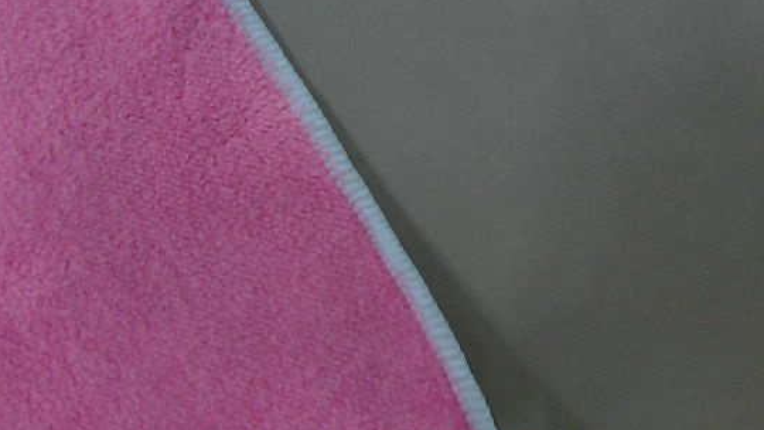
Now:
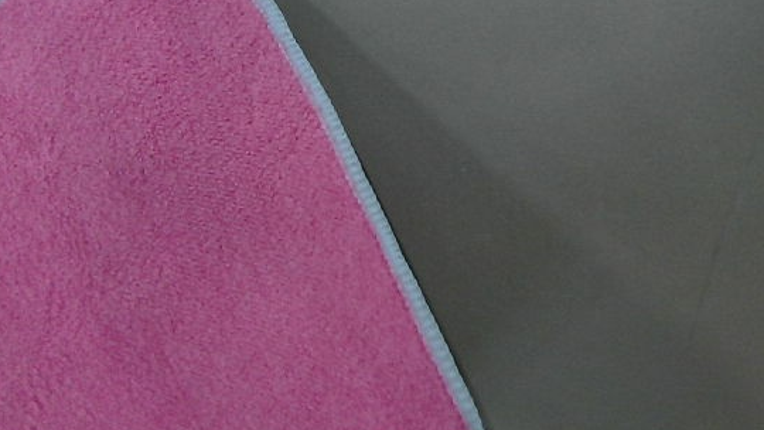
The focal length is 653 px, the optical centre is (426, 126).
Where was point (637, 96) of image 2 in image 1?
[677, 62]
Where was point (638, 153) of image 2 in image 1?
[678, 134]
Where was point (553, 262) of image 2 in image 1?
[568, 271]
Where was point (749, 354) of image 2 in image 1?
out of view
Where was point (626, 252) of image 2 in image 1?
[660, 260]
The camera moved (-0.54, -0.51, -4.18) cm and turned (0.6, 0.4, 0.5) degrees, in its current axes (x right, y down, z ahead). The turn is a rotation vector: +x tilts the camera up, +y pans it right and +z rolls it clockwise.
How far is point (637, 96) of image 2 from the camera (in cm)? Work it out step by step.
In image 1: (677, 62)
Lens distortion: small
Corrected for the turn = (677, 62) rotated by (-0.6, -0.4, -0.5) degrees = (671, 67)
Shift in x = 671 - 637 = 34 px
Pixels from centre = 671 - 426 = 245 px
Depth = (focal length * move right - pixels from centre * move ahead) / shift = (653 * (-0.54) - 245 * (-4.18)) / 34 = (-352.62 - (-1024.1)) / 34 = 671.48 / 34 = 19.7 cm
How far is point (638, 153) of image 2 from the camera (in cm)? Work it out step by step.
In image 1: (678, 134)
Lens distortion: small
Corrected for the turn = (678, 134) rotated by (-0.6, -0.4, -0.5) degrees = (673, 139)
Shift in x = 673 - 638 = 35 px
Pixels from centre = 673 - 426 = 247 px
Depth = (focal length * move right - pixels from centre * move ahead) / shift = (653 * (-0.54) - 247 * (-4.18)) / 35 = (-352.62 - (-1032.46)) / 35 = 679.84 / 35 = 19.4 cm
